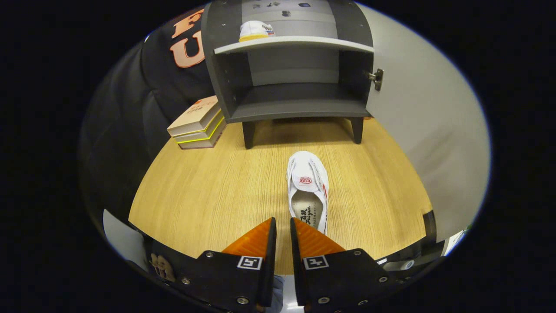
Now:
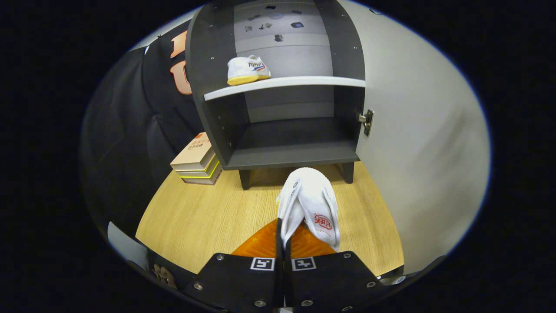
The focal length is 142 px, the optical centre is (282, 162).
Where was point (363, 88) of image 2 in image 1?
[371, 53]
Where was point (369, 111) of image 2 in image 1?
[379, 70]
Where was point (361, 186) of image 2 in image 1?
[370, 147]
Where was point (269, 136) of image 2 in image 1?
[275, 95]
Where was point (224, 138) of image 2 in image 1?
[230, 90]
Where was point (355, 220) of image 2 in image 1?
[368, 180]
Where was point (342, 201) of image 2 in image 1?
[353, 161]
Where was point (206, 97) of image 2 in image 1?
[216, 51]
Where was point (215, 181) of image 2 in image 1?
[215, 143]
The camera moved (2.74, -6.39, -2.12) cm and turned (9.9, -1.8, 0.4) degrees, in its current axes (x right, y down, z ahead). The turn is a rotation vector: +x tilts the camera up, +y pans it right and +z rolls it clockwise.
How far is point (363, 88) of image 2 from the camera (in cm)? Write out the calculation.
Match in image 1: (371, 53)
Lens distortion: too large to triangulate
Estimated depth ≈ 21.6 cm
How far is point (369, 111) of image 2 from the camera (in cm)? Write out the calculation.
Match in image 1: (379, 70)
Lens distortion: too large to triangulate
Estimated depth ≈ 21.4 cm
